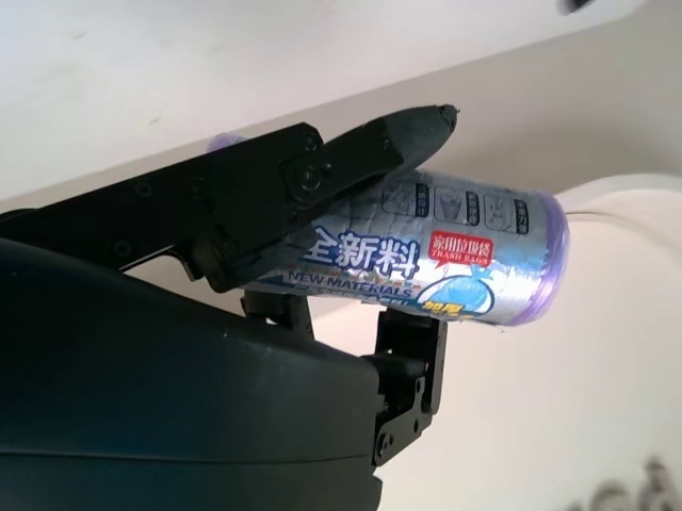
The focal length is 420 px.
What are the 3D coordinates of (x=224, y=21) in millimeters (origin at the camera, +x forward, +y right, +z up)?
(363, -110, 205)

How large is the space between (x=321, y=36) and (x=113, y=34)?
199 mm

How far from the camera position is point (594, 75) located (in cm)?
67.9

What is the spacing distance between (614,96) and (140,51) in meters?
0.72

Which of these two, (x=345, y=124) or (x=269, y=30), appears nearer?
(x=269, y=30)

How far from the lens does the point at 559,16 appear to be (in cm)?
59.5

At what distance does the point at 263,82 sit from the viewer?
0.48 metres

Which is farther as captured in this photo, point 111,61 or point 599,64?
point 599,64

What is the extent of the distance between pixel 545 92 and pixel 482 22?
0.664 ft

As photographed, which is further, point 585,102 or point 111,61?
point 585,102

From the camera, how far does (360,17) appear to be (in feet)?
1.40

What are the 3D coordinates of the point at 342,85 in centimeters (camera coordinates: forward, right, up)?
(55.8, -1.0, 22.9)

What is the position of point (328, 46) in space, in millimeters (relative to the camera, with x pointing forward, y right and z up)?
(459, -23, 232)

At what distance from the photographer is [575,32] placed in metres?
0.66

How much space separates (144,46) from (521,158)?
1.834 ft

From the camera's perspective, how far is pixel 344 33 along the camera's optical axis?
1.457 feet

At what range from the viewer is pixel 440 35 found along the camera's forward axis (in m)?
0.52

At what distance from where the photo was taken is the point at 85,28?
0.31m

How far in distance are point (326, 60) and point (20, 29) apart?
288 mm

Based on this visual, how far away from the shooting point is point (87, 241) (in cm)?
6.6

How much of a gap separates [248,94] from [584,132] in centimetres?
55.1
